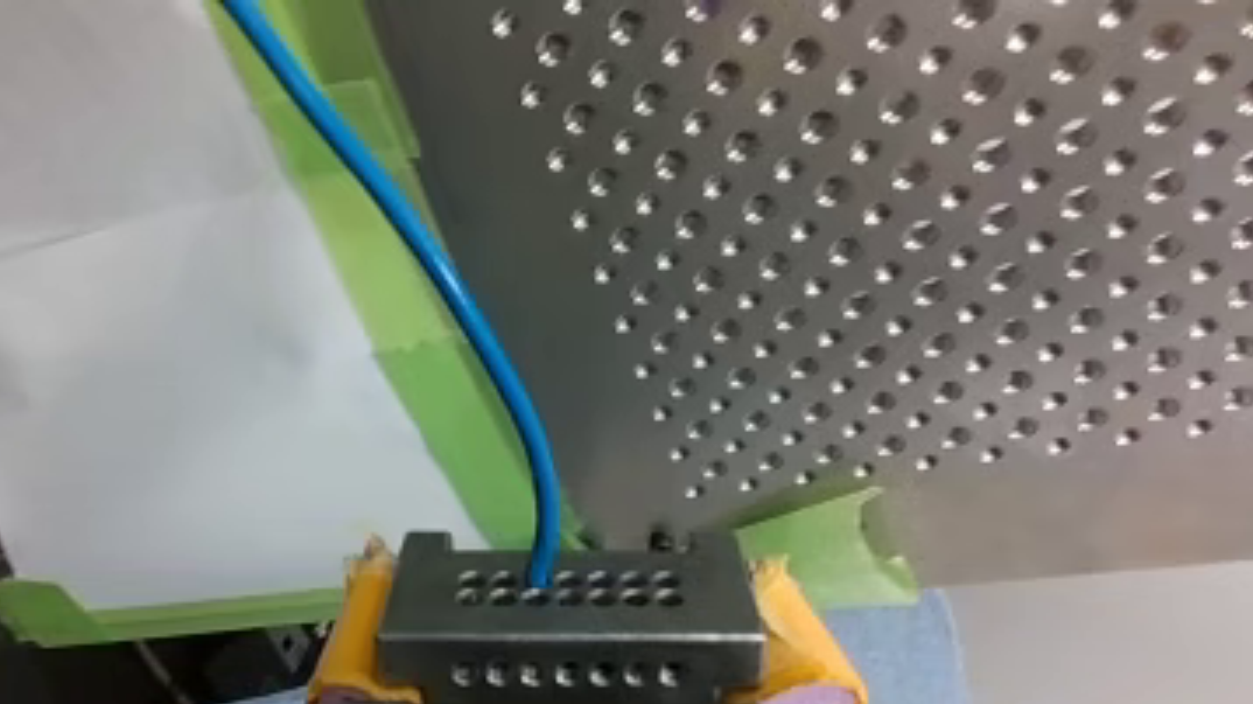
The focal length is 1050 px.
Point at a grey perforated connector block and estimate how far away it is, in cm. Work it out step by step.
Position in the image: (635, 635)
Edge pixels: (386, 619), (757, 619)
Size in the image = 757 - 386 = 371 px
True size ~ 3.8 cm
Distance from the camera = focal length * true size / size in the image = 1050 * 3.8 / 371 = 10.8 cm
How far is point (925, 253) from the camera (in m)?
0.302
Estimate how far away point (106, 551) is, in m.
0.500
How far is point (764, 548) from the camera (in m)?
0.395
